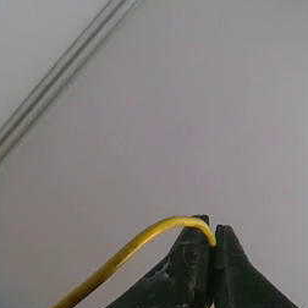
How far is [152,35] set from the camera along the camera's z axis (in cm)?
88.1

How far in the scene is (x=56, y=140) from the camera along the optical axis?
0.930m

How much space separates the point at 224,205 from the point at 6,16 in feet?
1.509

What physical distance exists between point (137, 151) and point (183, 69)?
171 millimetres

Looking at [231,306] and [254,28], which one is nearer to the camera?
[231,306]

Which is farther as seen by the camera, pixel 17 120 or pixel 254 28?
pixel 17 120

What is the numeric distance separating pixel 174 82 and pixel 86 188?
0.257m

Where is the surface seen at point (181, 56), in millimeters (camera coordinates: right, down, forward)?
(51, -174, 867)

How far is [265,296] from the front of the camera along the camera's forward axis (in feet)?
0.274

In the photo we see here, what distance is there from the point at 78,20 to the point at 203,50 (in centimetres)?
22.1

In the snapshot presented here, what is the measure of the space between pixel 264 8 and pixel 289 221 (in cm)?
37.8

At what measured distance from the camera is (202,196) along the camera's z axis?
85.7 cm

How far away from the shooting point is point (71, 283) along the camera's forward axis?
922 millimetres

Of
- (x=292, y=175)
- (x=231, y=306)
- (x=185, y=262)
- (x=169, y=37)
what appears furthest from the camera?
(x=169, y=37)

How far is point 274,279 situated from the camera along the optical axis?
0.823 metres

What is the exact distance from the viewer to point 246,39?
0.837 metres

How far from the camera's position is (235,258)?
4.17 inches

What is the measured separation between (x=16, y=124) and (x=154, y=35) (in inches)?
12.04

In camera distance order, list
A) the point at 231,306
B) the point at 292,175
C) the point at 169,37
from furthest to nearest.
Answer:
the point at 169,37, the point at 292,175, the point at 231,306

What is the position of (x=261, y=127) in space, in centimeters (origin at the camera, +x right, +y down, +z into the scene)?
(18.9, -4.6, 83.0)

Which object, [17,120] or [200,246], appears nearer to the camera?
[200,246]

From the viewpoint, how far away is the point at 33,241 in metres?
0.942

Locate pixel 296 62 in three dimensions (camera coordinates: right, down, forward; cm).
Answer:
(24.8, -15.9, 81.4)
